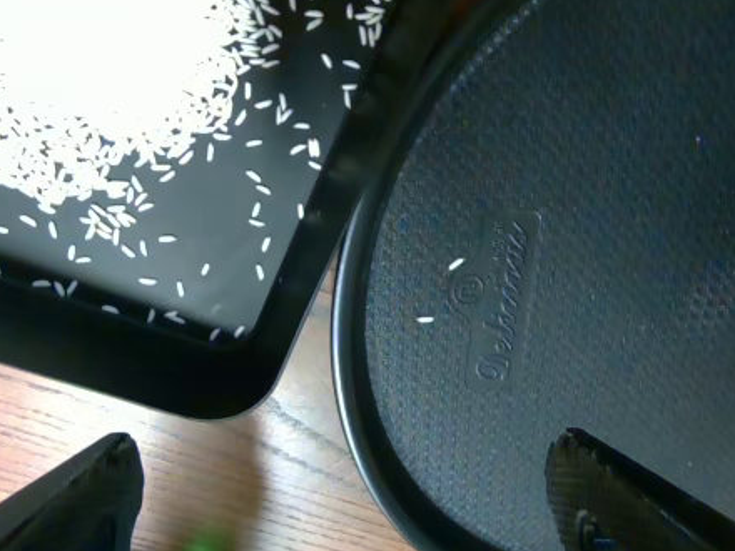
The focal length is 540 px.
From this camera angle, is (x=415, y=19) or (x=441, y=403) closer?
(x=415, y=19)

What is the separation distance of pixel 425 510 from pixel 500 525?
0.05 meters

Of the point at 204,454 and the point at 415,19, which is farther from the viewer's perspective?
the point at 204,454

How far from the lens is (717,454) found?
29.2 centimetres

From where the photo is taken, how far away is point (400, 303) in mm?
233

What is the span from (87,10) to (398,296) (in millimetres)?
156

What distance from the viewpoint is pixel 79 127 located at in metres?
0.19

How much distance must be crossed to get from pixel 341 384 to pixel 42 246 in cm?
13.1

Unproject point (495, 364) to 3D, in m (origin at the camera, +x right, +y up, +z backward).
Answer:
(0.058, -0.041, -0.252)

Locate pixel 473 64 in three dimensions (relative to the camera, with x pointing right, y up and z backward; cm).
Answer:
(3.9, 7.9, -20.2)

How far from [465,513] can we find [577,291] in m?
0.13

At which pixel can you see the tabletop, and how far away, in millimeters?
[7, 443], 234 millimeters

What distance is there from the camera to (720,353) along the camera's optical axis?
26.9 centimetres

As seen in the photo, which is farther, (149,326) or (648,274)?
(648,274)

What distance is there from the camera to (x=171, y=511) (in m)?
0.26

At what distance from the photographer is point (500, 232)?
0.23 m

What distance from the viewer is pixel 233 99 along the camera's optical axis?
7.70 inches

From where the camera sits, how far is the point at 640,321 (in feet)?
0.84
